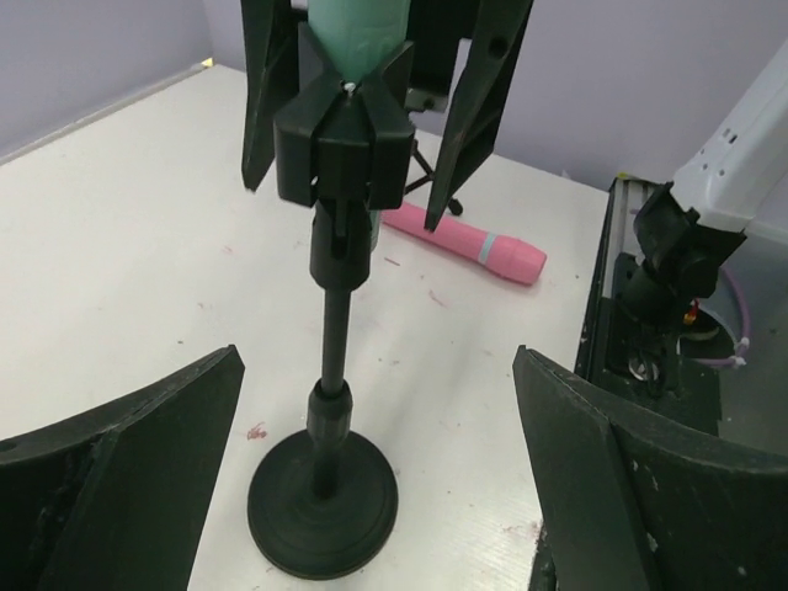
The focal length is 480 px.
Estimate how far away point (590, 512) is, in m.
0.09
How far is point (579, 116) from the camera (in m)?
0.72
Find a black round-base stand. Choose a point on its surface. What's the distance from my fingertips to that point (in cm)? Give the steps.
Where the fingertips would meet: at (376, 362), depth ≈ 14.9 cm
Black round-base stand: at (318, 538), depth ≈ 33.2 cm
Ahead = object depth - fingertip depth = 33.2 - 14.9 = 18.3 cm
Right of the fingertips ≈ -4.8 cm
Down from the fingertips ≈ 14.6 cm
Total distance = √(ahead² + right² + down²) = √(18.3² + (-4.8)² + 14.6²) = 23.9 cm
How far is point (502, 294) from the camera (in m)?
0.54
